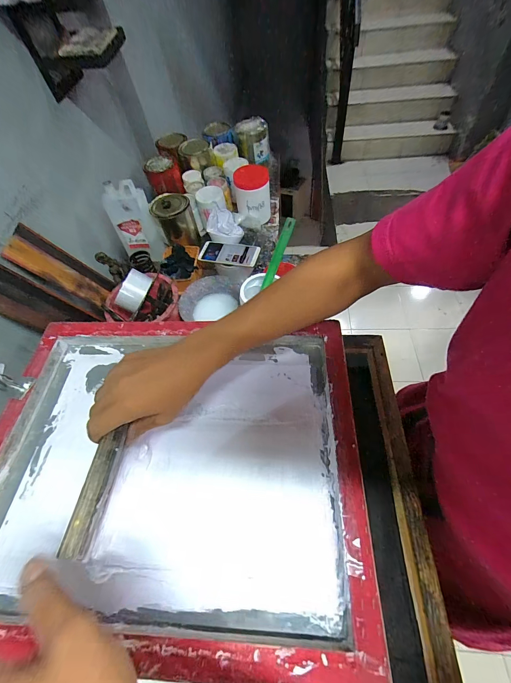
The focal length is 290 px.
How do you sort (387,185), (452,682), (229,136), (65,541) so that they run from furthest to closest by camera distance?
(387,185)
(229,136)
(452,682)
(65,541)

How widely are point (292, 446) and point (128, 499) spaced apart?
0.733ft

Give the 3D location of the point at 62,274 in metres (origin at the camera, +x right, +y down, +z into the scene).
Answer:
(-0.409, -0.144, 0.612)

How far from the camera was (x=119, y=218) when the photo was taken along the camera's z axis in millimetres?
735

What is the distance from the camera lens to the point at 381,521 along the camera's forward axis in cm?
37.0

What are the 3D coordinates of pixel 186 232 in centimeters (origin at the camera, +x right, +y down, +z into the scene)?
(-19.7, -31.2, 81.6)

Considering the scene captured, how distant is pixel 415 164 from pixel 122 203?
244.1cm

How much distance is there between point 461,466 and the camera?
0.936 ft

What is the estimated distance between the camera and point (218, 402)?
17.64 inches

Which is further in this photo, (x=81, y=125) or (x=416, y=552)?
(x=81, y=125)

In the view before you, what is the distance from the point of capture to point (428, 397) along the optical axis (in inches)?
14.11

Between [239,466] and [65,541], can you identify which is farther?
[239,466]

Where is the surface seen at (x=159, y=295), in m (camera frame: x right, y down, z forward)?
(-0.213, -0.104, 0.638)

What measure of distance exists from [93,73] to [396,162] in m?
2.41

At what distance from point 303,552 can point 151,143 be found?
130.7cm

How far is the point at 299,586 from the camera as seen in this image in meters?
0.33

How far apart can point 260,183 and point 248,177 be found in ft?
0.13

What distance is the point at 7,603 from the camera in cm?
34.0

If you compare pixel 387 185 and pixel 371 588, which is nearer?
pixel 371 588

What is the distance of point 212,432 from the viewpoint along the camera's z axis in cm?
42.7

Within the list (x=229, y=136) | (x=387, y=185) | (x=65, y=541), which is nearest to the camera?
(x=65, y=541)

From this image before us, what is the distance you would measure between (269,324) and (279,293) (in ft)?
0.12

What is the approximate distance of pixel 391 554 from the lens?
0.35 metres
